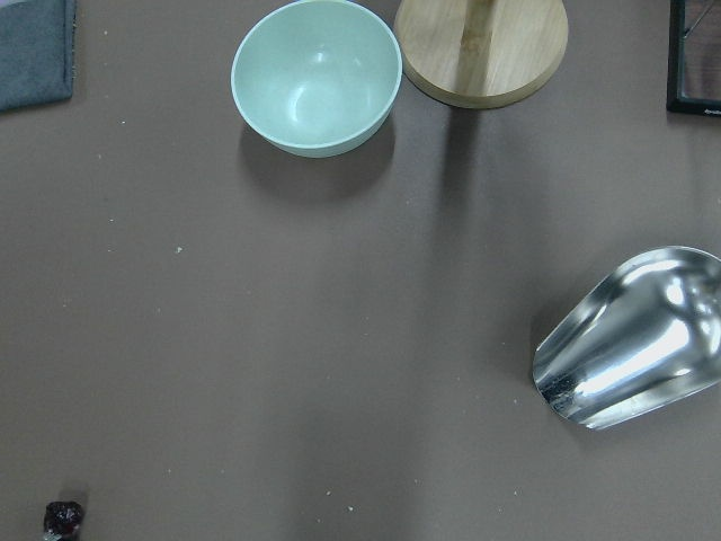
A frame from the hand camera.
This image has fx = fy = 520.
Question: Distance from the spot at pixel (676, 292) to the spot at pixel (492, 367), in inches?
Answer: ~5.4 in

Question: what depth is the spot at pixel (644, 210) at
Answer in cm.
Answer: ~40.8 cm

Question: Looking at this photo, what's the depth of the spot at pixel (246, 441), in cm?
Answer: ~39.4 cm

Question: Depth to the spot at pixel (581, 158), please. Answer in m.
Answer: ~0.423 m

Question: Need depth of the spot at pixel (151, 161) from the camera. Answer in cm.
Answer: ~46.0 cm

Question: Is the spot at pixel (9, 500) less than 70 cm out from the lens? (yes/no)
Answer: yes

